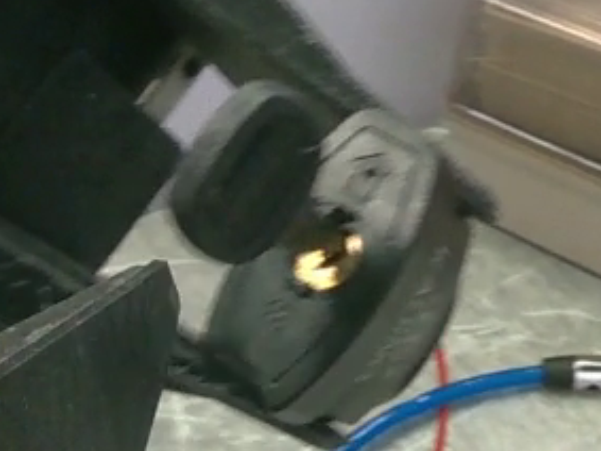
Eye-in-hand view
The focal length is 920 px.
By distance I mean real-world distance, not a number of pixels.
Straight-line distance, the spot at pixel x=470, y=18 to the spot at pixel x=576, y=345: 24.9 cm.
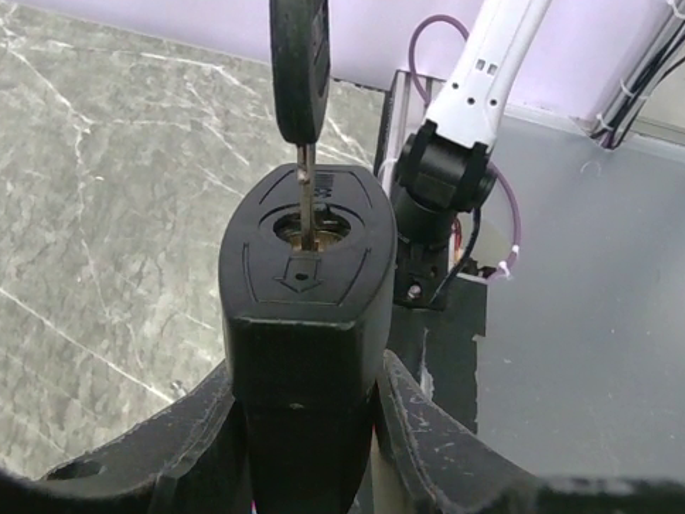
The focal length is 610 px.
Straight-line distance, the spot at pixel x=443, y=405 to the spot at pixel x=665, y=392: 23.8 cm.
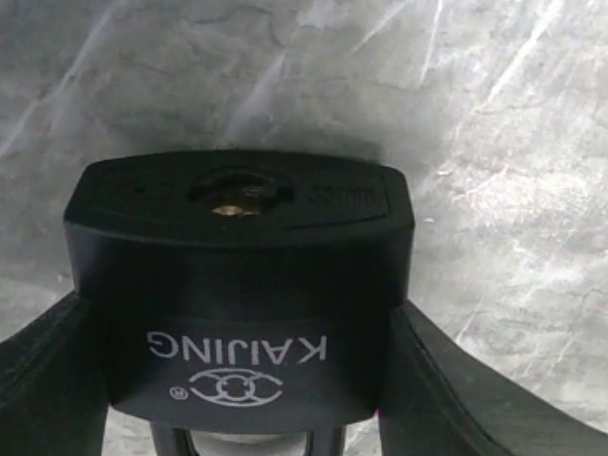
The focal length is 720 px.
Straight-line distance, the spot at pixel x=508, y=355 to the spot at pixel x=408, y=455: 5.5 cm.
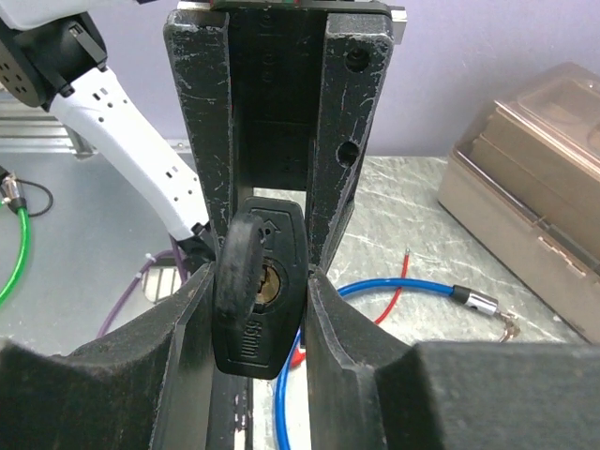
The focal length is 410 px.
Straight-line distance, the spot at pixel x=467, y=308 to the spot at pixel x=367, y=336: 56.5 cm.
